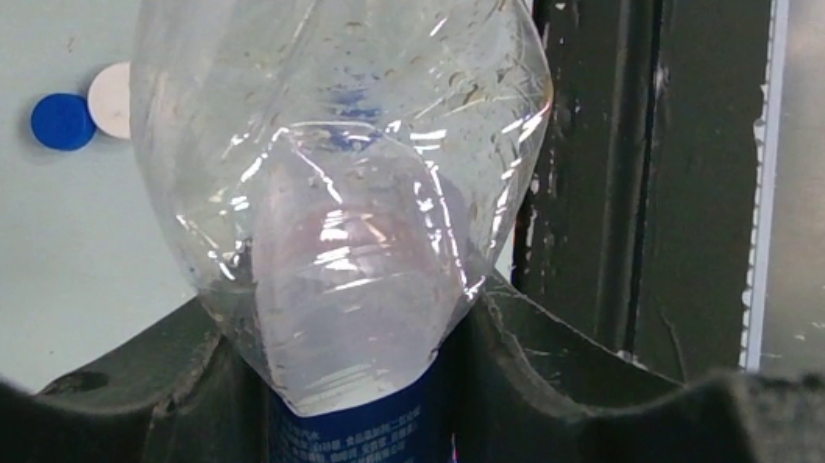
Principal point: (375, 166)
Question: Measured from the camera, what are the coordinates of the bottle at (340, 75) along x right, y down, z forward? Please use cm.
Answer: (-0.4, -1.1, 8.4)

